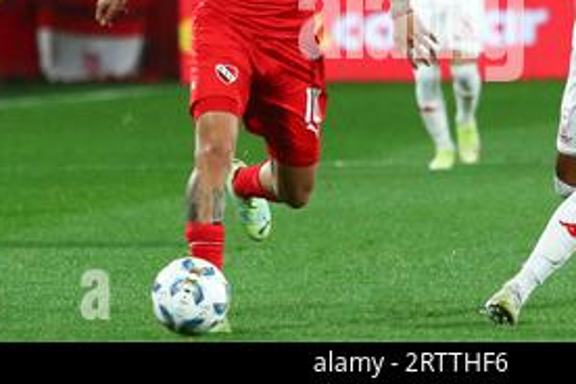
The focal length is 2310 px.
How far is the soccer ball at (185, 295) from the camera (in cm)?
747.3
